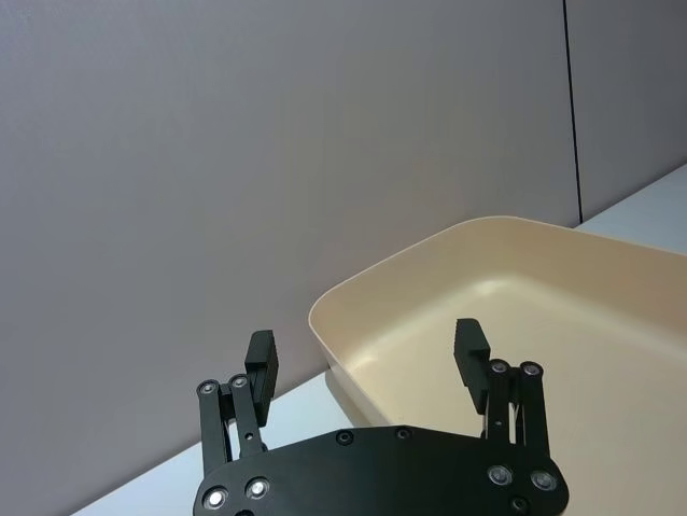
Question: What depth does the camera see the spot at (645, 194) at?
Answer: around 58.5 cm

Question: So how far away from us is the spot at (76, 380) in this picture?
Answer: around 33.6 cm

Question: Tell me: the spot at (184, 489) or the spot at (513, 127), which is nearer the camera?
Answer: the spot at (184, 489)

Question: How much distance separates the camera from the spot at (44, 140)?
Answer: around 28.7 cm

Question: What's farther from the viewpoint: the spot at (247, 175) or the spot at (116, 142)?
Answer: the spot at (247, 175)

Question: If you measured straight from the spot at (645, 194) to the spot at (76, 380) with a ruler, what would you get?
Answer: around 70.6 cm

Question: Estimate the real-world distance between the spot at (247, 175) and the spot at (184, 489).
Answer: around 26.2 cm

Question: If I drew a straight line from the spot at (513, 127) to the spot at (44, 140), how long would it be?
Answer: around 43.9 cm

